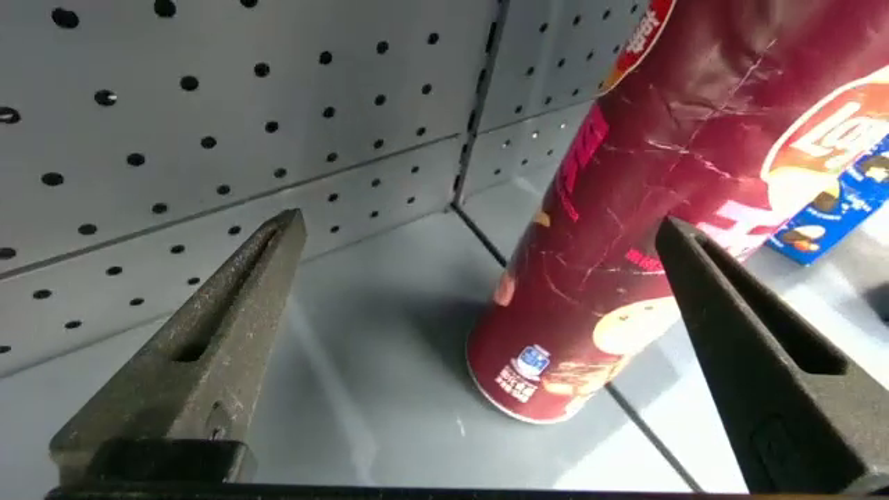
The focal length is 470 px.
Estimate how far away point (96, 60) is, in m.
0.138
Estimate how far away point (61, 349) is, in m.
0.208
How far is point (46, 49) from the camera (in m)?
0.130
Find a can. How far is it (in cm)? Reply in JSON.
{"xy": [739, 113], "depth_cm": 10.3}
